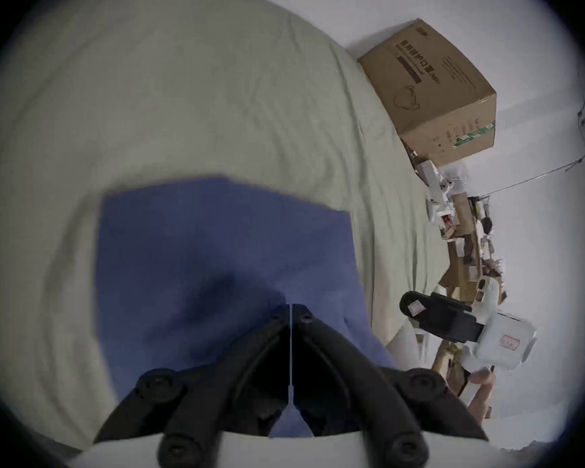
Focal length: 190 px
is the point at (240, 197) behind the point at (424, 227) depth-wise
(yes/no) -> No
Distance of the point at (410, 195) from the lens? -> 47.4 centimeters
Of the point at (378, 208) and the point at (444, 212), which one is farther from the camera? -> The point at (444, 212)
